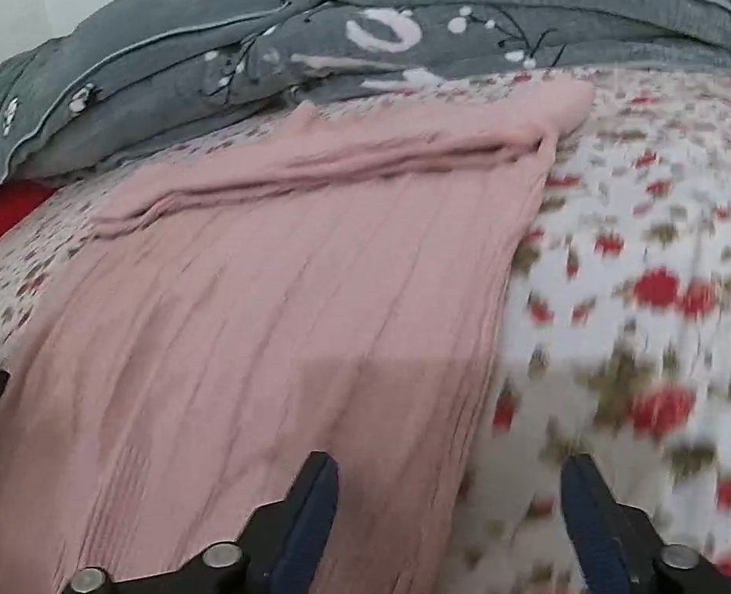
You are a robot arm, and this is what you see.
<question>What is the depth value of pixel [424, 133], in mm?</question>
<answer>~261 millimetres.</answer>
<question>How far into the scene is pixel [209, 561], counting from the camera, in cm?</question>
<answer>~7.3 centimetres.</answer>
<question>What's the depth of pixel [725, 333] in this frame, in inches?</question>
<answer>~4.7 inches.</answer>
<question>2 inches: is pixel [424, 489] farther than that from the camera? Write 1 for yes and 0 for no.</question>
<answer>1</answer>
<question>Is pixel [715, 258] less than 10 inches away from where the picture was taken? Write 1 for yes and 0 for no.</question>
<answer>1</answer>
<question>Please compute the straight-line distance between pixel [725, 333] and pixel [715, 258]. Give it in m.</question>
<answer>~0.032 metres.</answer>
